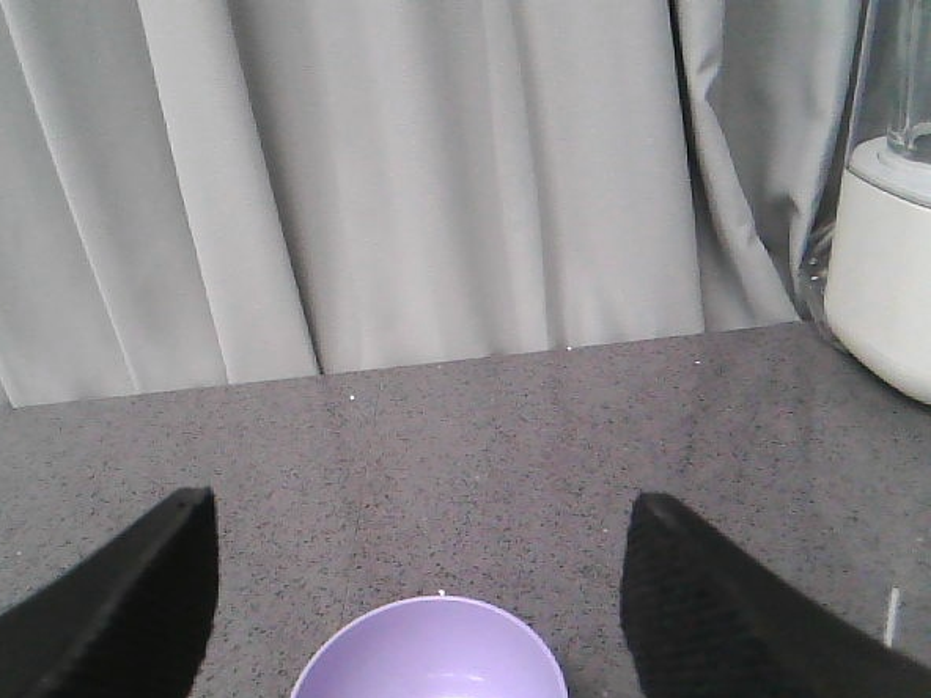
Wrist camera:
Q1. What is the remaining forward travel for the fingers to reach the bowl? I need it in mm. Number only.
A1. 225

Q2. What's the vertical misalignment between the gripper heading and the bowl, seen in the wrist cam? I need it in mm. Number only. Positive means down.
A2. +242

Q3. how much do we shift the wrist sideways to center the fingers on the bowl
I need it in mm. Number only. Count right as positive.
A3. +7

